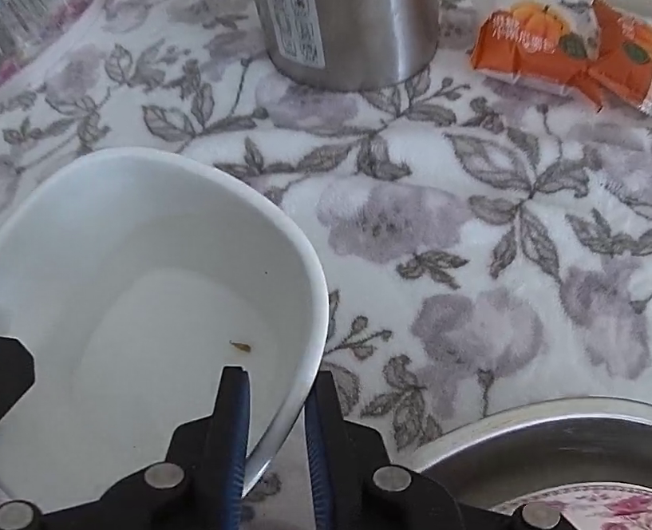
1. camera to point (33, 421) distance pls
approx. 13.3 cm
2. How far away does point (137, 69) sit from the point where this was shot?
approx. 34.7 cm
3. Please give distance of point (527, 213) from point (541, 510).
approx. 21.2 cm
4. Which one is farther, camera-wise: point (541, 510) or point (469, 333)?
point (469, 333)
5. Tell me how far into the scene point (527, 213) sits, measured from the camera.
approx. 25.6 cm
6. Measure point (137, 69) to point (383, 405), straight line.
approx. 30.8 cm
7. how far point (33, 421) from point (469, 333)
approx. 19.6 cm
